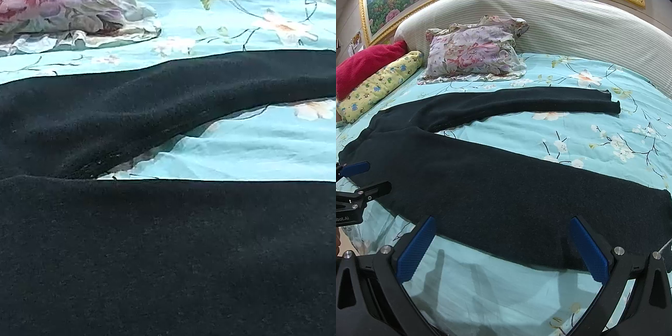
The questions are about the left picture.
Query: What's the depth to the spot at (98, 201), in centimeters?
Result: The camera is 20.0 cm from the spot at (98, 201).
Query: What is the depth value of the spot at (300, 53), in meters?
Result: Close to 0.416 m.
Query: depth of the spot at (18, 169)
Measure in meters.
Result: 0.224 m or so.
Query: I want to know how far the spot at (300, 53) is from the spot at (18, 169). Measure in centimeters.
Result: It comes to 35.2 cm.
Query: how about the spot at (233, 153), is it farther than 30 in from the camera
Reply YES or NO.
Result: NO
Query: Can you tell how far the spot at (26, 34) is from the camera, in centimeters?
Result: The depth is 44.7 cm.
